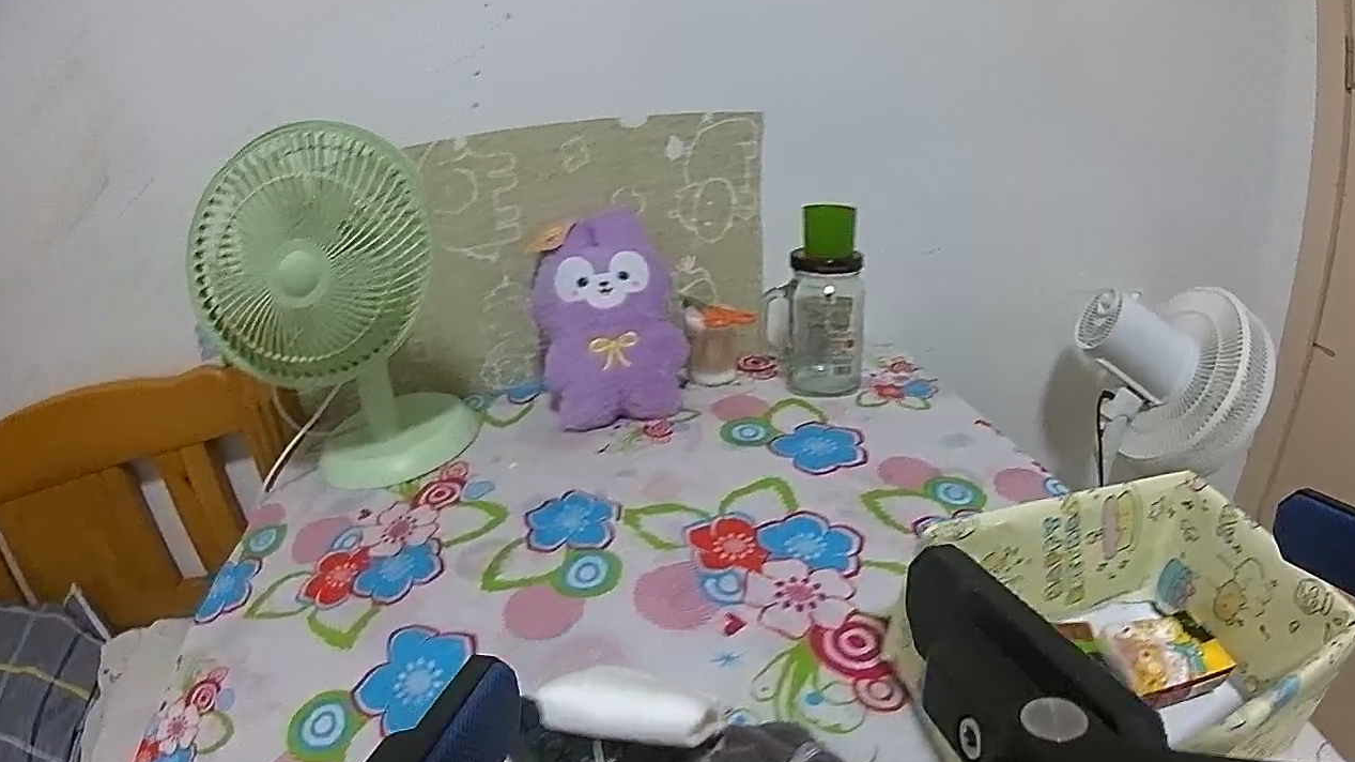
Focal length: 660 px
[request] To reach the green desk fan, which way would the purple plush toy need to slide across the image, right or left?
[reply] left
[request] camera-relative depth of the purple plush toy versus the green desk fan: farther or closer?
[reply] farther
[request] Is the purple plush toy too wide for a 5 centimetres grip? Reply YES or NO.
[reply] YES
